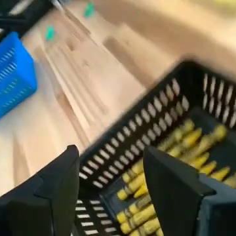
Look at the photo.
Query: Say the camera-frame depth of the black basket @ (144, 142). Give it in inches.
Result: Around 7.7 inches
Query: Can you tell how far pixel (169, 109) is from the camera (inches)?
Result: Around 7.5 inches
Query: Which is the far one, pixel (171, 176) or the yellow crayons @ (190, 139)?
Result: The yellow crayons @ (190, 139)
